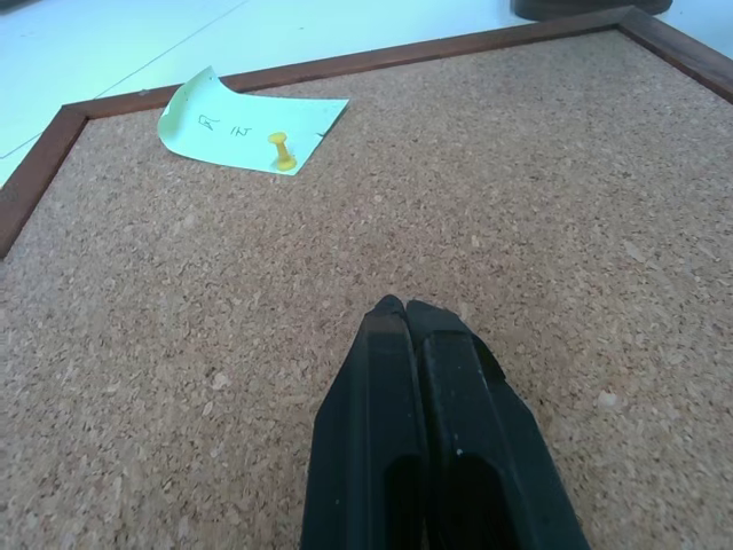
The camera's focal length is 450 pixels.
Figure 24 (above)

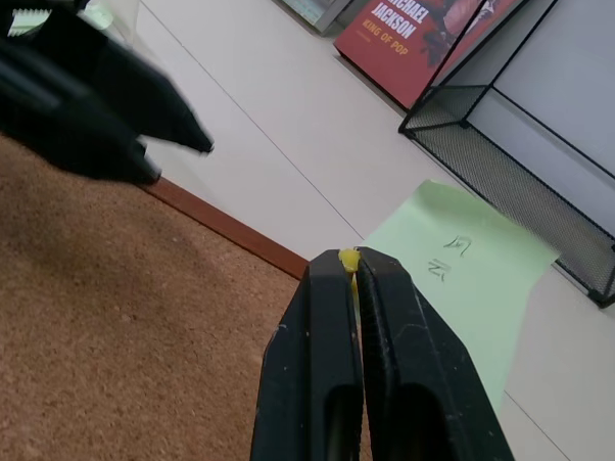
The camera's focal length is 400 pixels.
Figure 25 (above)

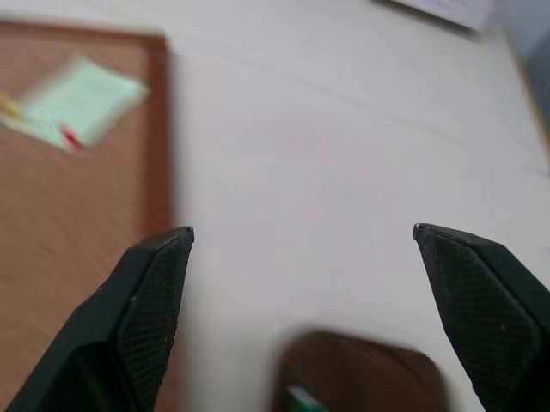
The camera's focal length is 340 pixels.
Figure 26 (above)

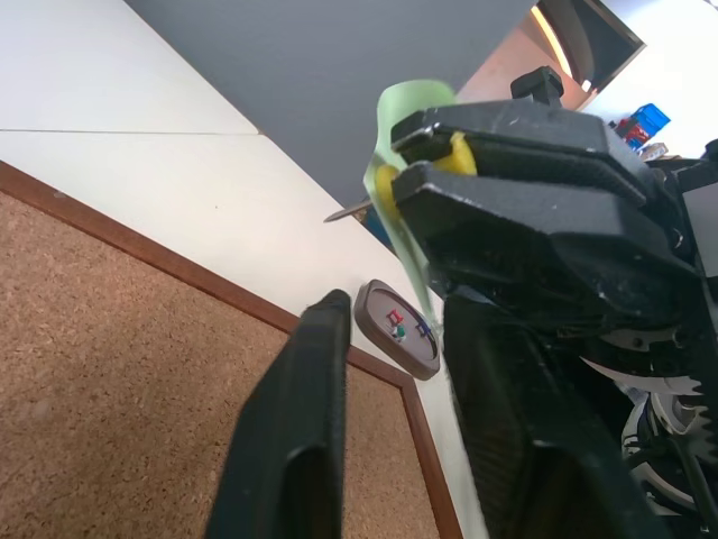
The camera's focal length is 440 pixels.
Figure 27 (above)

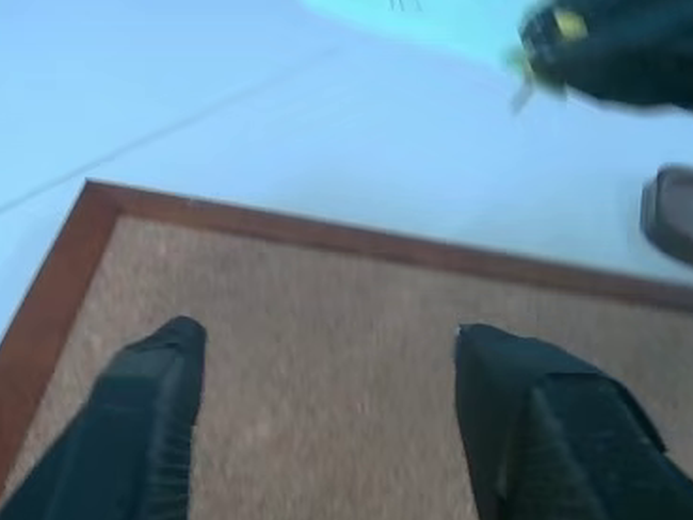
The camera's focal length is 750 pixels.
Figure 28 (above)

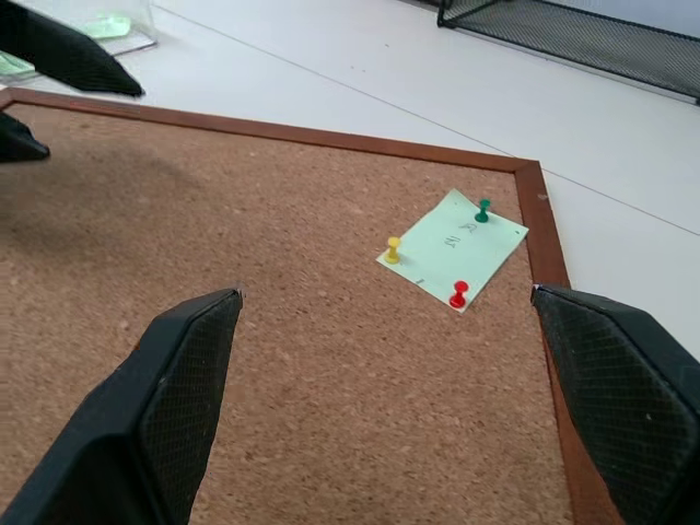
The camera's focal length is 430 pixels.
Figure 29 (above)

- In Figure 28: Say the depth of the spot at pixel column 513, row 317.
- The camera is 10.4 in from the spot at pixel column 513, row 317.
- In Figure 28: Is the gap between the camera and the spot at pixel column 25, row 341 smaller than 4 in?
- No.
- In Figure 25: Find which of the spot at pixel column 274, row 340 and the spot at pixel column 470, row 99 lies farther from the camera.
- The more distant is the spot at pixel column 470, row 99.
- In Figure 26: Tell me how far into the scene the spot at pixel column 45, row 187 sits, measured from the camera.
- About 7.0 in from the camera.
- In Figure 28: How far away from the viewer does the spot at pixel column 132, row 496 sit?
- Roughly 2.4 in.
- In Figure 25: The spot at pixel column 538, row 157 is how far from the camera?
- 21.4 in.
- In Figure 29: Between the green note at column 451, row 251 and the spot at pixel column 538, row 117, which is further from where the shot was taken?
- Probably the spot at pixel column 538, row 117.
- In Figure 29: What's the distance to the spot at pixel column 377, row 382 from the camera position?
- The camera is 6.7 in from the spot at pixel column 377, row 382.
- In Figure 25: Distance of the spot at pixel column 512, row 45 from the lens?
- Looks like 21.2 in.
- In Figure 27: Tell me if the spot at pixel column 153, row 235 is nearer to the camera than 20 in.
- Yes.
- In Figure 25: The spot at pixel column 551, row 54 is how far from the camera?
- Approximately 20.5 in.
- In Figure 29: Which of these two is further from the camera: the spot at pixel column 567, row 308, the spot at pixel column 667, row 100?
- The spot at pixel column 667, row 100, I'd say.
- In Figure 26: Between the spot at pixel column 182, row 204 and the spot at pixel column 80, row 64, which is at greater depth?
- The spot at pixel column 80, row 64 lies farther out.
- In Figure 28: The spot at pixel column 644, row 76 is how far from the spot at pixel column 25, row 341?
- That's roughly 6.7 in.
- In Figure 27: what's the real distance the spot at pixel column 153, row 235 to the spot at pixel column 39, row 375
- Roughly 4.9 in.
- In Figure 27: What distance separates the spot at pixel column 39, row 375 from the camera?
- Somewhere near 5.8 in.
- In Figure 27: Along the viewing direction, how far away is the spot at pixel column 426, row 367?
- Approximately 14.4 in.
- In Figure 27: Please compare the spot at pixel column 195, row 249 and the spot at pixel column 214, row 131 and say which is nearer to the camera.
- The spot at pixel column 195, row 249.
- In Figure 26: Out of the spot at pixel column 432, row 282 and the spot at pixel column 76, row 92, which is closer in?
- The spot at pixel column 432, row 282 is the nearer one.
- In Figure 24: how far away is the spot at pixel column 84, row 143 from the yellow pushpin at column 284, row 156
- Estimated: 4.0 in.
